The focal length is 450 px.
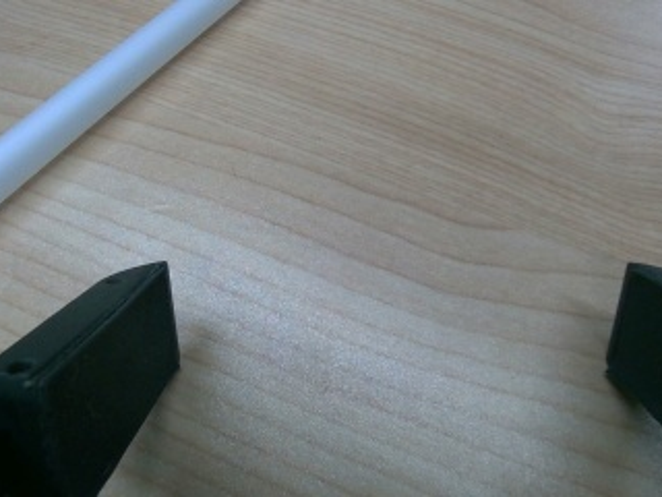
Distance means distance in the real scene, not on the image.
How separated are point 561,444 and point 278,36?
0.443 ft

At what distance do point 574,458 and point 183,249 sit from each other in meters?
0.10

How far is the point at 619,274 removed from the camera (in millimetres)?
102

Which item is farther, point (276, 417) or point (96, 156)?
point (96, 156)

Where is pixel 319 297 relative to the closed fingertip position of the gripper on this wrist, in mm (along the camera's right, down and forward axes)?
(-16, 5, -8)

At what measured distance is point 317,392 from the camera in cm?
9.6

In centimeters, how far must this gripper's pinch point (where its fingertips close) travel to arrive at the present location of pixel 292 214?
2.8

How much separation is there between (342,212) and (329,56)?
0.180 feet

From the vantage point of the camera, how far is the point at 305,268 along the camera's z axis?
0.353ft

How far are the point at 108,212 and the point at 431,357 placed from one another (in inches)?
3.45

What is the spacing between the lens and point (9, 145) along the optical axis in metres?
0.12

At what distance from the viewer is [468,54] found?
0.442 ft

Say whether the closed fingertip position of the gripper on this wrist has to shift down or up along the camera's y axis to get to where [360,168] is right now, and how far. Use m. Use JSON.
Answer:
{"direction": "up", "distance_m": 0.028}

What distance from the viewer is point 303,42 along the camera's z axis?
0.14 meters

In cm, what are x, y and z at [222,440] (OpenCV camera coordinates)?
(-2.2, 3.9, 9.3)

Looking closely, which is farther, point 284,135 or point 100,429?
point 284,135

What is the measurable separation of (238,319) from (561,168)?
0.09 m

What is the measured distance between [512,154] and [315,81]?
60mm

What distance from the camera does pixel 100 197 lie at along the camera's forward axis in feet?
0.39

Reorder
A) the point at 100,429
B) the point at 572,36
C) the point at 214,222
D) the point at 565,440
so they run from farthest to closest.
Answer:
the point at 572,36 > the point at 214,222 > the point at 565,440 > the point at 100,429

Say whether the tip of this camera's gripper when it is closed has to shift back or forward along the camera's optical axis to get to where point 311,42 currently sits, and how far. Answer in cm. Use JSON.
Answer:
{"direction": "forward", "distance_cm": 2.9}

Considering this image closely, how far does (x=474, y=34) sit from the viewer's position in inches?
5.45

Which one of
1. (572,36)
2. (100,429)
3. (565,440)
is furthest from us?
(572,36)

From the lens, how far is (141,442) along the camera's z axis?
0.307ft

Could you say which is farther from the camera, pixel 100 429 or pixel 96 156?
pixel 96 156

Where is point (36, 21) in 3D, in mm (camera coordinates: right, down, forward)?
(-97, -75, 152)

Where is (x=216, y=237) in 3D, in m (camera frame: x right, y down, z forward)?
(-0.028, -0.003, 0.112)
